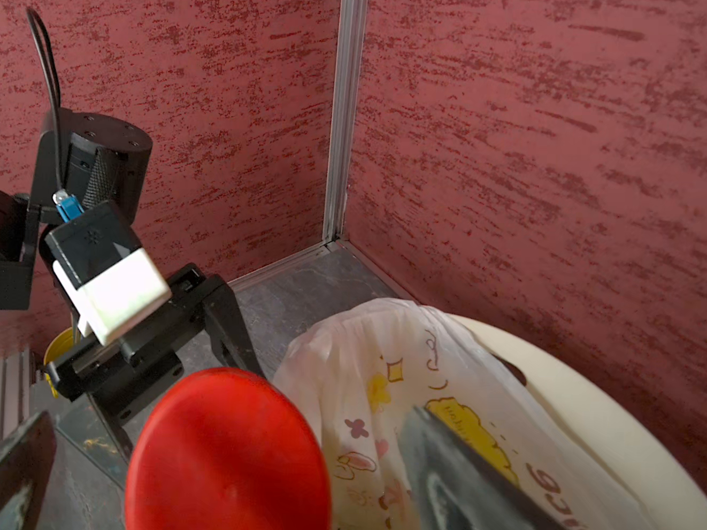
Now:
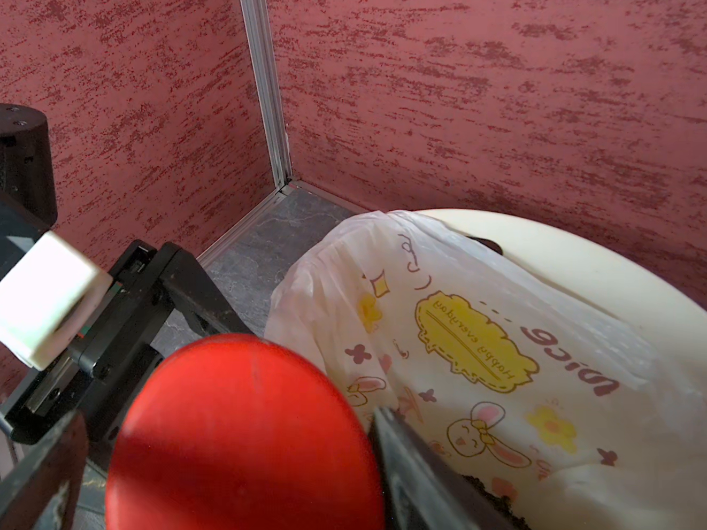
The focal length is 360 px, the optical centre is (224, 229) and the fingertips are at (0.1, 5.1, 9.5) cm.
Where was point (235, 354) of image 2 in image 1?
[248, 390]
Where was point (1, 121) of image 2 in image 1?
[120, 138]
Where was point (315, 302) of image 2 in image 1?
[328, 366]
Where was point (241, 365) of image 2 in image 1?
[251, 401]
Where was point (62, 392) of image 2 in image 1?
[100, 365]
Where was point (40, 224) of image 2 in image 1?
[136, 240]
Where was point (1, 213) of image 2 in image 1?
[114, 224]
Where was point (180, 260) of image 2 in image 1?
[222, 293]
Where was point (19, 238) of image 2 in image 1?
[120, 246]
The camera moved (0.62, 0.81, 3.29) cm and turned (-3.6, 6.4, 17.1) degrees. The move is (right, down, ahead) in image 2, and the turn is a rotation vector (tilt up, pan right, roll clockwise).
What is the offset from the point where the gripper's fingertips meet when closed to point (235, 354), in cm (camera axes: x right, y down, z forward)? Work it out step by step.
Same point in image 1: (248, 390)
Lens distortion: small, but non-square pixels can throw off triangulation
Depth by eye ≈ 9.1 cm
Right of the camera ≈ 0.3 cm
Down from the camera ≈ 2.9 cm
Offset = (right, down, depth) - fingertips = (0.3, 2.9, 9.1) - (0.1, 5.1, 9.5) = (0.2, -2.2, -0.4) cm
Between the fingers? no
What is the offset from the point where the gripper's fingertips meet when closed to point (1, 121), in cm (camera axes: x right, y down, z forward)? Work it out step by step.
Same point in image 1: (120, 138)
Lens distortion: small
Corrected for the turn = (120, 138) rotated by (3.6, -6.4, -17.1) degrees = (46, 152)
Parallax in x = 46 - 1 = 45 px
Pixels from centre = 46 - 224 = -178 px
Depth = (focal length · move right - pixels from centre · move ahead) / parallax = (360 · 0.62 - (-178) · 3.29) / 45 = (223.2 - (-585.62)) / 45 = 808.82 / 45 = 18.0 cm
Right of the camera ≈ -11.1 cm
Down from the camera ≈ -5.0 cm
Offset = (right, down, depth) - fingertips = (-11.1, -5.0, 18.0) - (0.1, 5.1, 9.5) = (-11.2, -10.1, 8.5) cm
Between the fingers? no
